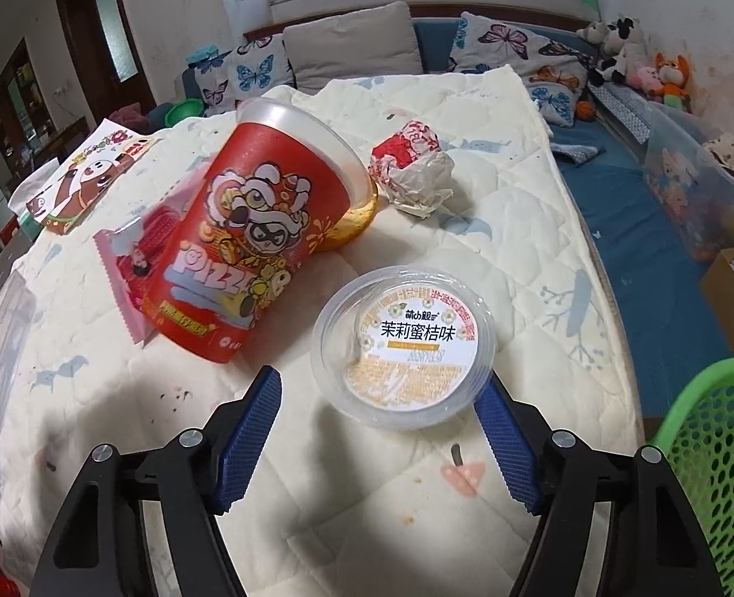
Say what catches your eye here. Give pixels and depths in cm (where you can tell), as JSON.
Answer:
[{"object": "crumpled paper wrapper", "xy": [412, 170], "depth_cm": 17.7}, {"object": "pink wrapper", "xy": [132, 262], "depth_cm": 16.3}, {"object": "green perforated basket", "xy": [724, 477]}, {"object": "white label", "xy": [407, 348], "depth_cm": 12.8}, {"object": "red cup", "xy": [261, 240], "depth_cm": 13.4}]

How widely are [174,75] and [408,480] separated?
7.761 feet

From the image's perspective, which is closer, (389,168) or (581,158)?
(389,168)

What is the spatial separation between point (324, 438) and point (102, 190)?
0.537 m

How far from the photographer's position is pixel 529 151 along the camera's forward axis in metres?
0.252

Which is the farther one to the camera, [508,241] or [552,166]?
[552,166]

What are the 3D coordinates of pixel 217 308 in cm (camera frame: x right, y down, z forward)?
(-6.4, 0.5, 13.1)

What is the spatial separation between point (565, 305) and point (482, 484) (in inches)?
3.92

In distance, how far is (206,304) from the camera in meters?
0.129

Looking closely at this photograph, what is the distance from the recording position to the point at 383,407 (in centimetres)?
11.0

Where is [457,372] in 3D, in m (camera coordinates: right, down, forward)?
(0.031, 0.026, 0.110)

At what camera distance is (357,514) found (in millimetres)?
111

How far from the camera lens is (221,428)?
0.080 meters

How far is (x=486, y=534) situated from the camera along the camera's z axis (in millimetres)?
97

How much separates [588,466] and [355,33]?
153.3 centimetres

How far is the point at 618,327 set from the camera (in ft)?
0.472

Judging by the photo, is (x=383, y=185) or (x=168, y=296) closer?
(x=168, y=296)

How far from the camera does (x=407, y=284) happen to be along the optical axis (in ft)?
0.456
